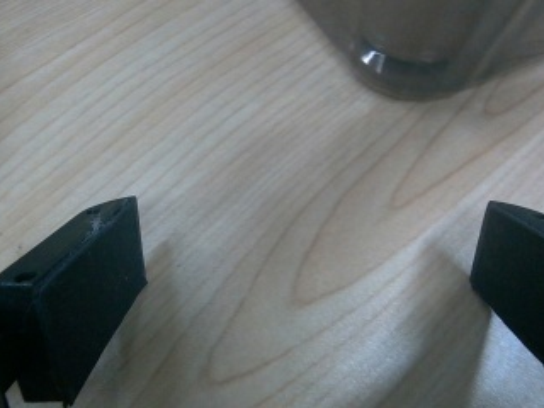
Distance (the spot at pixel column 497, row 155, the spot at pixel column 475, row 124) (inches): 0.5
the spot at pixel column 497, row 155 range from camera (inches): 4.5
the spot at pixel column 315, row 388 to the spot at pixel column 415, row 186 dist (inches): 2.5
real distance the spot at pixel column 262, row 158 to the spot at pixel column 177, row 192 (inches): 1.1
